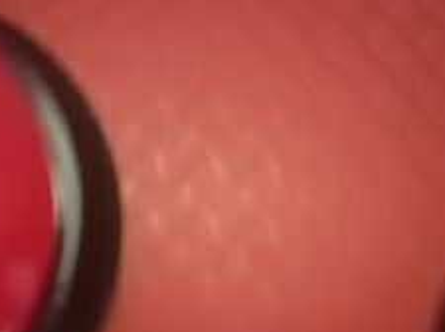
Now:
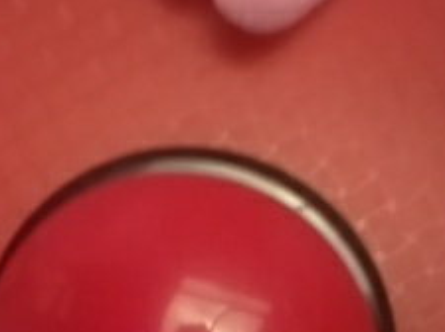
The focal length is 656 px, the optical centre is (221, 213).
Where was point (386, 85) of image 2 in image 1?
out of view
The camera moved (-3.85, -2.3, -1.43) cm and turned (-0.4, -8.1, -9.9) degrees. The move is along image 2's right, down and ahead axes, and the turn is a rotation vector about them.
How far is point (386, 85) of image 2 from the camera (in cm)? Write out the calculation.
Match in image 1: out of view, so can't triangulate
Depth ≈ 15.0 cm
